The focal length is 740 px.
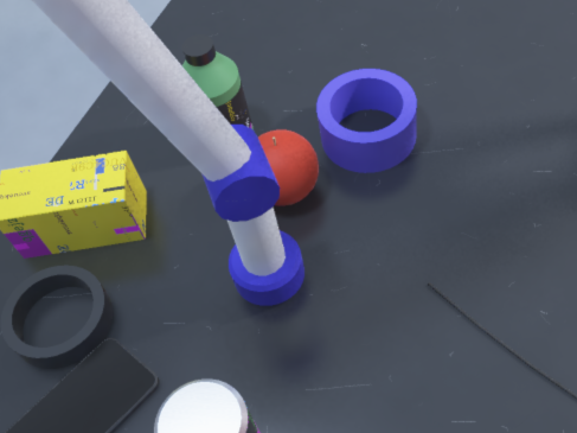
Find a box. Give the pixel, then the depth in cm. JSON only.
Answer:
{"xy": [71, 204], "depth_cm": 71.6}

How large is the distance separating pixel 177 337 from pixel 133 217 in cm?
12.6

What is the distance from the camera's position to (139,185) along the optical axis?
2.543ft

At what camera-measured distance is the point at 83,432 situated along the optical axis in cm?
64.6

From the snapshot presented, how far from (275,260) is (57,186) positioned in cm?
22.8

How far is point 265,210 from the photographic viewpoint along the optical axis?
1.941 ft

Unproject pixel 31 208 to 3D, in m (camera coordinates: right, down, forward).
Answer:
(-0.241, -0.007, 0.720)

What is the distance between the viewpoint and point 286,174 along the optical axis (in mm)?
714

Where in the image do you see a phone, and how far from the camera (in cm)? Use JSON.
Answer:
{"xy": [68, 424], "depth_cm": 65.3}

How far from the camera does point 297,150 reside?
0.721 metres

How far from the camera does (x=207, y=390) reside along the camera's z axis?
1.735 feet

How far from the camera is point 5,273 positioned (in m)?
0.765

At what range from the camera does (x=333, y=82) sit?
79.0cm

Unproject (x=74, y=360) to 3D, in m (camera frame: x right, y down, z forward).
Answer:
(-0.195, 0.131, 0.691)
